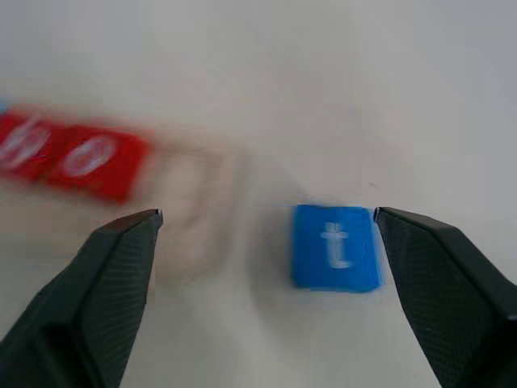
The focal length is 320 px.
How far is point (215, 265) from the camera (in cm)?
12.3
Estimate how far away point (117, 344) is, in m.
0.069
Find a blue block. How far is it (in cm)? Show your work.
Location: (334, 252)
Endpoints: (293, 246), (376, 250)
Apparent size = sqrt((376 - 293)**2 + (250 - 246)**2) = 83 px
True size ~ 3.1 cm
Depth = focal length * true size / apparent size = 320 * 3.1 / 83 = 12.0 cm
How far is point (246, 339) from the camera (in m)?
0.112
